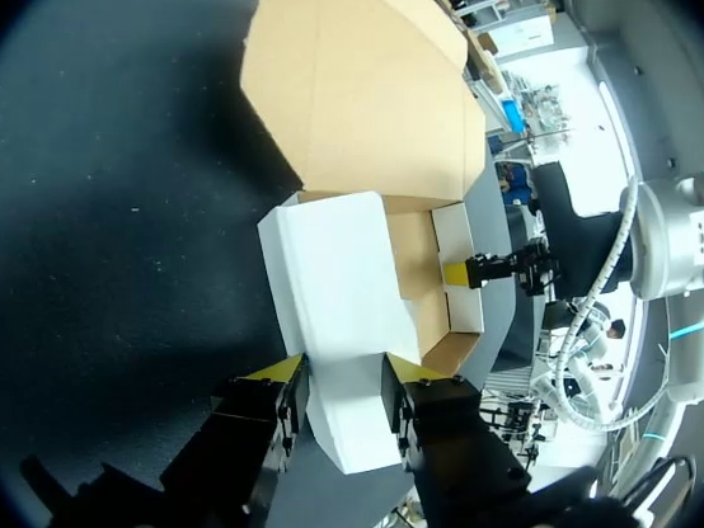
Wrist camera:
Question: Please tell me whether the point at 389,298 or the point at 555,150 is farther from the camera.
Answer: Farther: the point at 555,150

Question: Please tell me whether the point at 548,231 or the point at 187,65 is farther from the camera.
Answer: Farther: the point at 548,231

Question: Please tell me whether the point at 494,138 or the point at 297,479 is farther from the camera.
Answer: Farther: the point at 494,138

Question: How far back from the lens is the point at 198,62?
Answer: Its depth is about 10.5 centimeters.

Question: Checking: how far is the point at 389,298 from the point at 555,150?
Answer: I'd say 468.6 centimeters.

